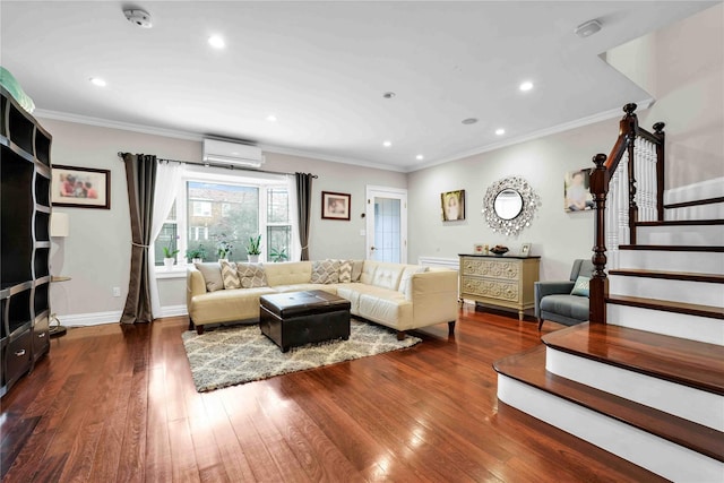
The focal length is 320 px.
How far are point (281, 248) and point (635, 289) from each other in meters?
4.80

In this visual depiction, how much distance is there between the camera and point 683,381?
1486mm

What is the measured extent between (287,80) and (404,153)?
306 centimetres

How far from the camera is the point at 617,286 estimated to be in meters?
2.40

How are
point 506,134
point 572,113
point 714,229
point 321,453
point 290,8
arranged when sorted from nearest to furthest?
point 321,453
point 290,8
point 714,229
point 572,113
point 506,134

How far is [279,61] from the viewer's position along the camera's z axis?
2740mm

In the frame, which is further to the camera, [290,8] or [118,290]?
[118,290]

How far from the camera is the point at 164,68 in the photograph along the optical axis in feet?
9.37

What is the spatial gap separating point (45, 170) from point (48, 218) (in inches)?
18.9

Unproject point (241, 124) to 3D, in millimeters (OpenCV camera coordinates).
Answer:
(-1629, -1575, 4324)

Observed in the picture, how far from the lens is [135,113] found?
3.93m

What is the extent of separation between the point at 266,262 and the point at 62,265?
2463 millimetres

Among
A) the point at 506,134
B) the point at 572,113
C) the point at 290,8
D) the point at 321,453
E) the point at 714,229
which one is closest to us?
the point at 321,453

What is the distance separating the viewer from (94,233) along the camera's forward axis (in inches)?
163

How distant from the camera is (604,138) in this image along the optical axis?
3916mm

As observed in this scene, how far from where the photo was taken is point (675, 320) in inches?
78.2

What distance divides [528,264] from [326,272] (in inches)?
116

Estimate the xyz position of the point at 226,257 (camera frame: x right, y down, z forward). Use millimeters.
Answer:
(-2165, 254, 5121)

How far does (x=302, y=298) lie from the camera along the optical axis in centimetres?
348

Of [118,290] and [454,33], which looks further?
[118,290]

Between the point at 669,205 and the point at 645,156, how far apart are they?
1.90ft

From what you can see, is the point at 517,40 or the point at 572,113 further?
the point at 572,113

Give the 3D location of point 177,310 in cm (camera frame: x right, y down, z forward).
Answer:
(-268, 100, 464)
